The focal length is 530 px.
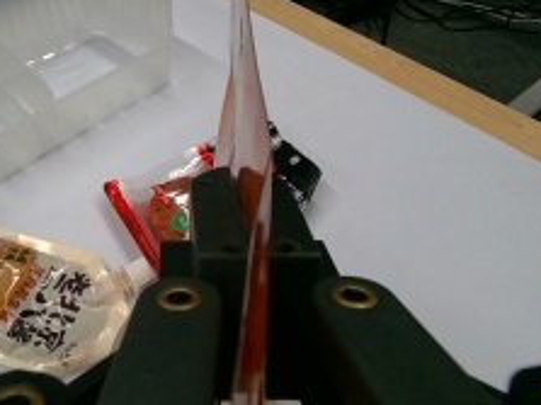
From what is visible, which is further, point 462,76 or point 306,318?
point 462,76

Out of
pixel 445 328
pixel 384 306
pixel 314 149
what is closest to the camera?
pixel 384 306

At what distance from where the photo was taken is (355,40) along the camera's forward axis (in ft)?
1.955

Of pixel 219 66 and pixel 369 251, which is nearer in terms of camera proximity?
pixel 369 251

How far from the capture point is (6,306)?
1.063 ft

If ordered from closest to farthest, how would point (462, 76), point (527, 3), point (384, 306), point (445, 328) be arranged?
1. point (384, 306)
2. point (445, 328)
3. point (462, 76)
4. point (527, 3)

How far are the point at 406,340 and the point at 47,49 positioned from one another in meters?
0.539

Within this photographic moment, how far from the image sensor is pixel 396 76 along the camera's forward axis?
21.77 inches

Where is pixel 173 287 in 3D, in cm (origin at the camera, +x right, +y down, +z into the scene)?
(-1.4, 1.2, 7.3)

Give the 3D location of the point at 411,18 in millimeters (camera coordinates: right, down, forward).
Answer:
(483, -645, 1892)

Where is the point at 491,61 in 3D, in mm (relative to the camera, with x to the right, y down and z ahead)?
(687, -448, 1758)

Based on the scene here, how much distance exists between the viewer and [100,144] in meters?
0.445

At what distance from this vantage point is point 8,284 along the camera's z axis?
334mm

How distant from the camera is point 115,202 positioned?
0.387 metres

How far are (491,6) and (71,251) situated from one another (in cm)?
197.5

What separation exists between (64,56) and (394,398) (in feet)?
1.791

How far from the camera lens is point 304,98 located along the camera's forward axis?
50.5cm

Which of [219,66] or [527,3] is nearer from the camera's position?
[219,66]

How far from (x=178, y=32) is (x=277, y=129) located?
186 millimetres

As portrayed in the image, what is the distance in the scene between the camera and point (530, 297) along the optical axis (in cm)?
38.5

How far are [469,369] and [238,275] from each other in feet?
1.007

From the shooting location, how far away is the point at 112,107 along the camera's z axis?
461 mm
